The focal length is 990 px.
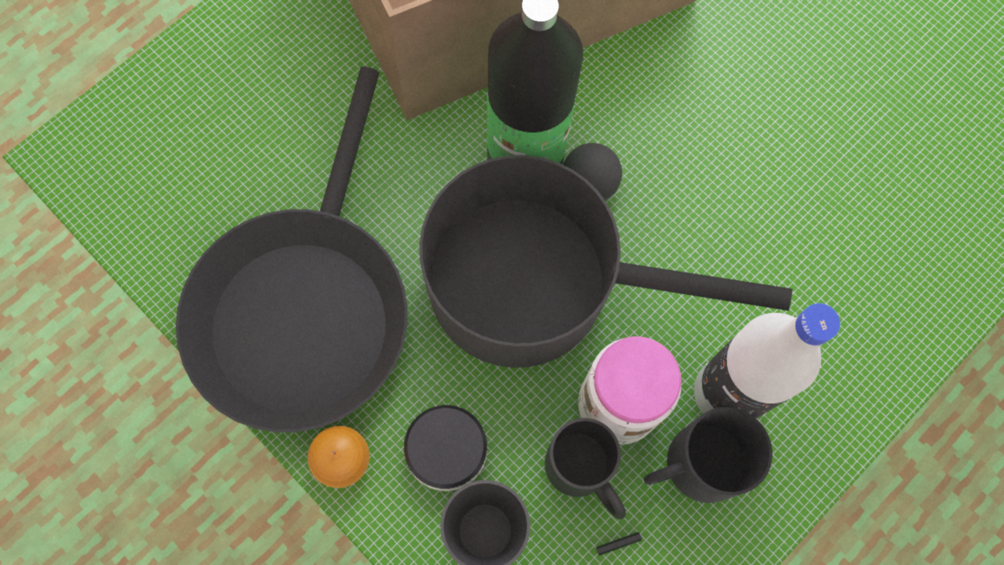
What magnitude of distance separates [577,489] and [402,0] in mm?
617

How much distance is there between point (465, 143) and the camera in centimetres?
114.0

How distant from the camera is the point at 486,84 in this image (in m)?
1.154

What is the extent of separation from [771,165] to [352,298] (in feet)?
1.638

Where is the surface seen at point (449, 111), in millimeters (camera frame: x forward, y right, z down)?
(1152, -61, -199)

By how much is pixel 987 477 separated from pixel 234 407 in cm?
150.6

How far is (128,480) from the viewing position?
6.118 ft

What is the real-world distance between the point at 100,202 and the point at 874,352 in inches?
34.29

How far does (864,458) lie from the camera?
3.426 feet

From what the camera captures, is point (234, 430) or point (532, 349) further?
point (234, 430)

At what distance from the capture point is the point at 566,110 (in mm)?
962

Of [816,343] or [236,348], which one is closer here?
[816,343]

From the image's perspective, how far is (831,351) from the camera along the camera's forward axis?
1.077 metres

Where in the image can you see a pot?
[538, 262]

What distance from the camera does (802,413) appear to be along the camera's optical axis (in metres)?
1.057

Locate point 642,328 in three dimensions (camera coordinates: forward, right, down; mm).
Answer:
(1081, 153, 50)

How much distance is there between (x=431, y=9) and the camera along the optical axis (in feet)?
3.136
